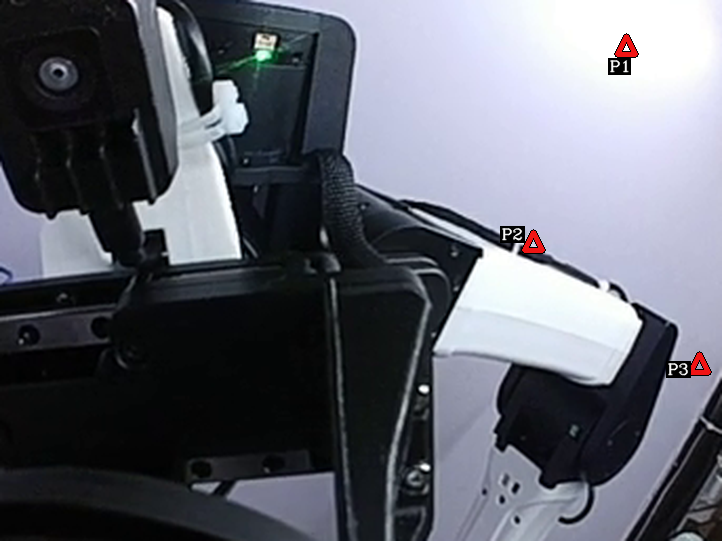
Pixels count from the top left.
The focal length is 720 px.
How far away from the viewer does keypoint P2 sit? Keypoint P2 sits 68.3cm from the camera.
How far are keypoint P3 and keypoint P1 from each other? The distance of keypoint P3 from keypoint P1 is about 33.8cm.
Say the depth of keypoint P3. The image puts keypoint P3 at a depth of 70.4cm.
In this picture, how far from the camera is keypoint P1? Keypoint P1 sits 63.4cm from the camera.
